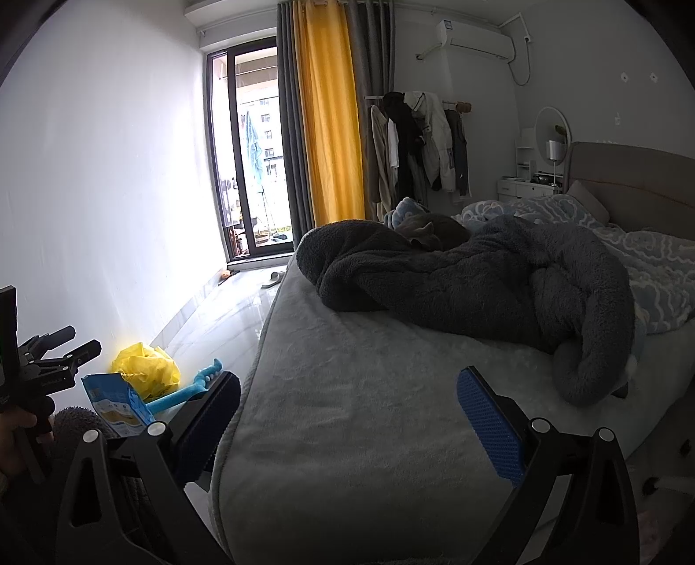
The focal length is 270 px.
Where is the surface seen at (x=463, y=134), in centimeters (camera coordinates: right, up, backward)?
(91.5, 118.5, -177.0)

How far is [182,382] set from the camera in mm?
994

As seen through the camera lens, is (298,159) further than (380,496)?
Yes

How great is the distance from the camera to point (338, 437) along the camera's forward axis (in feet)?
0.879

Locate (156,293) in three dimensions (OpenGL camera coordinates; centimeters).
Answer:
(-109.8, -5.5, -127.3)

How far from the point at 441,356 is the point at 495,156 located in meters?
2.499

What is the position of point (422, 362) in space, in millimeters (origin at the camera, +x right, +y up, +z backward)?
(115, -122, -390)

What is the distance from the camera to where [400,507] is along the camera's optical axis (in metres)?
0.182

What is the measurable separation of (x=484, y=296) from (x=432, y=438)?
0.276 metres

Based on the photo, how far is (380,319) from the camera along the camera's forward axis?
21.08 inches

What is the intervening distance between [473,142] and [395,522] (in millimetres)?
2659

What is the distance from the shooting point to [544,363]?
1.104 feet

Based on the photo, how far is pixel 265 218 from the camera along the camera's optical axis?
249.7 cm

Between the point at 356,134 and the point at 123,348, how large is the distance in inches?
83.21

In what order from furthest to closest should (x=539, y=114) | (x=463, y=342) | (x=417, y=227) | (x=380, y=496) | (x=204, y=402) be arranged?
(x=539, y=114) → (x=417, y=227) → (x=463, y=342) → (x=380, y=496) → (x=204, y=402)

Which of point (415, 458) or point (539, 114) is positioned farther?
point (539, 114)

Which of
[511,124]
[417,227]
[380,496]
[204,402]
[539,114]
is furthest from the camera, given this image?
[511,124]

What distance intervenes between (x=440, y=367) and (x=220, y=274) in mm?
2257

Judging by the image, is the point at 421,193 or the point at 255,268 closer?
the point at 421,193

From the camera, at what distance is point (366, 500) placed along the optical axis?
0.193m

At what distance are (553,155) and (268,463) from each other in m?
2.435

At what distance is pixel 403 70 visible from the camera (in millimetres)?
1815

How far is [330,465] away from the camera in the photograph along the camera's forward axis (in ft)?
0.767
